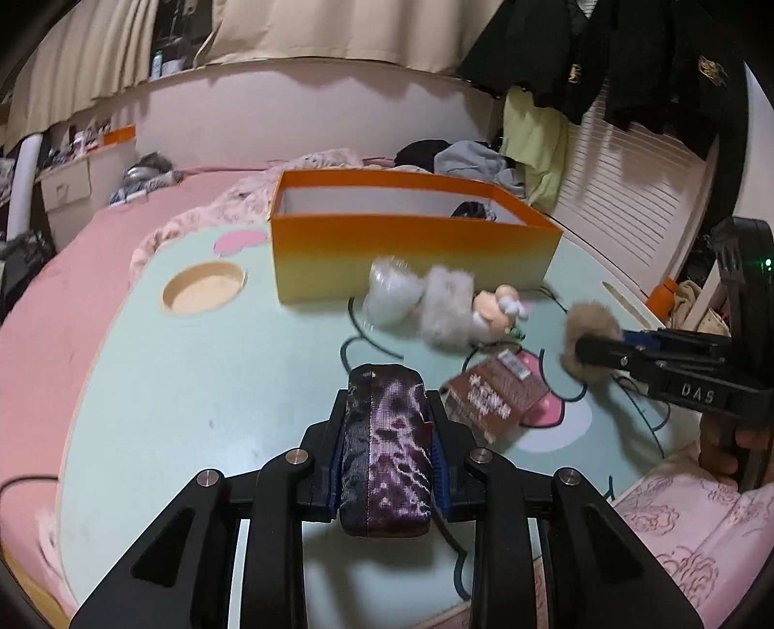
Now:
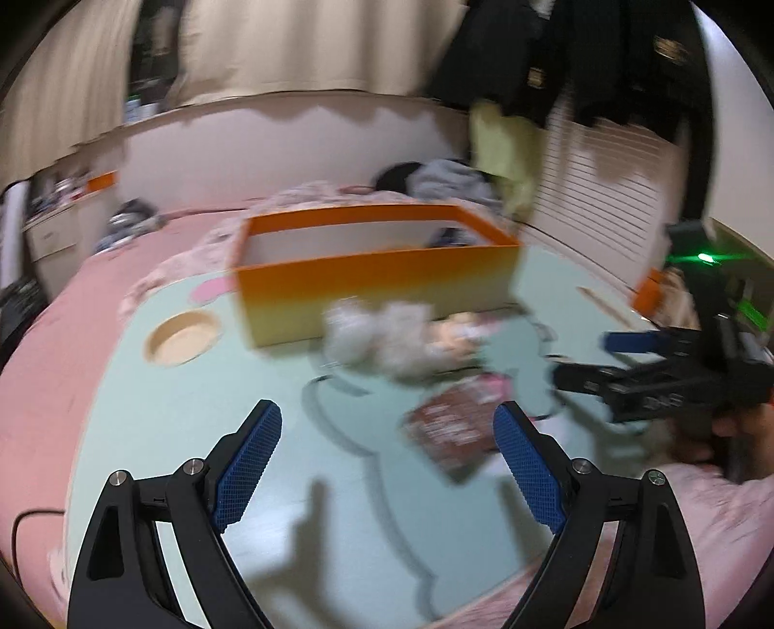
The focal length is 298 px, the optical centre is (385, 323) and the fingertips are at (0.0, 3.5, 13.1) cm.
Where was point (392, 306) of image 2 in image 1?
[435, 270]
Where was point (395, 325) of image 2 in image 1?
[440, 290]
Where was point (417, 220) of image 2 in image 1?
[455, 193]
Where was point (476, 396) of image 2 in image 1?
[517, 370]
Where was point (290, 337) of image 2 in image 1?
[319, 295]
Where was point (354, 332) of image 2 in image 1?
[397, 293]
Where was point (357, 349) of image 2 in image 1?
[398, 310]
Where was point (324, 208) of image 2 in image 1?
[359, 169]
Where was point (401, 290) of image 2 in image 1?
[438, 258]
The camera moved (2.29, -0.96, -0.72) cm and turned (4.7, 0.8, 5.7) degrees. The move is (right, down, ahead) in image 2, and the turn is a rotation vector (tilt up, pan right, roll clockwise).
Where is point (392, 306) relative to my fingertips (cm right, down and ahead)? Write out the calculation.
In image 1: (435, 270)
Lens distortion: small
Without the rotation = (435, 270) rotated by (-4.7, -0.8, -5.7) degrees = (426, 291)
Disparity in x = 426 − 392 = 34 px
Pixels from centre = 426 − 385 = 41 px
Depth = (focal length × move right − pixels from centre × move ahead) / disparity = (298 × 2.29 − 41 × (-0.72)) / 34 = (682.42 − (-29.52)) / 34 = 711.94 / 34 = 20.9 cm
Right of the camera = (x − centre x) × depth / focal length = (392 − 385) × 20.9 / 298 = 0.5 cm
Down from the camera = (y − centre y) × depth / focal length = (306 − 323) × 20.9 / 298 = -1.2 cm
Offset = (right, down, depth) − fingertips = (0.5, -1.2, 20.9) − (0.0, 3.5, 13.1) = (0.5, -4.7, 7.8) cm
Between the fingers? no
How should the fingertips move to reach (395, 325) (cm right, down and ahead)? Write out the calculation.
In image 1: (440, 290)
Lens distortion: small
Without the rotation = (440, 290) rotated by (-4.7, -0.8, -5.7) degrees = (433, 310)
Disparity in x = 433 − 395 = 38 px
Pixels from centre = 433 − 385 = 48 px
Depth = (focal length × move right − pixels from centre × move ahead) / disparity = (298 × 2.29 − 48 × (-0.72)) / 38 = (682.42 − (-34.56)) / 38 = 716.98 / 38 = 18.9 cm
Right of the camera = (x − centre x) × depth / focal length = (395 − 385) × 18.9 / 298 = 0.6 cm
Down from the camera = (y − centre y) × depth / focal length = (325 − 323) × 18.9 / 298 = 0.1 cm
Offset = (right, down, depth) − fingertips = (0.6, 0.1, 18.9) − (0.0, 3.5, 13.1) = (0.6, -3.4, 5.8) cm
Between the fingers? no
